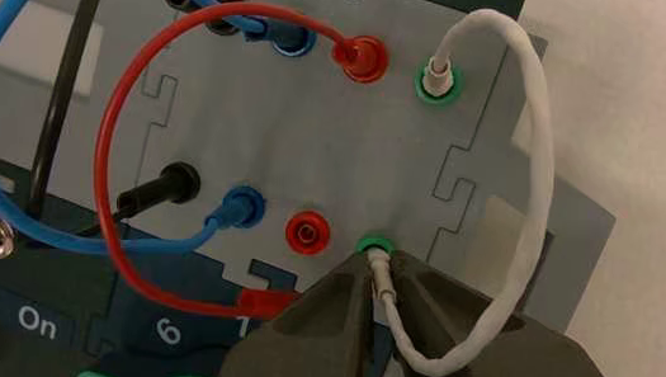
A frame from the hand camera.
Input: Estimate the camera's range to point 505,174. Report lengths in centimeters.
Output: Approximately 16 centimeters.
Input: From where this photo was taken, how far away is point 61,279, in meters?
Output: Around 0.20 meters.
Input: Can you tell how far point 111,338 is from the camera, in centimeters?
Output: About 20 centimeters from the camera.
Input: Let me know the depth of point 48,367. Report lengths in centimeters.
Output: It's 21 centimeters away.
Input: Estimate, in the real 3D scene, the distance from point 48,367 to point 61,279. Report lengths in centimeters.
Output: I'd say 4 centimeters.
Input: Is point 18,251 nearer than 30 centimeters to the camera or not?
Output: Yes
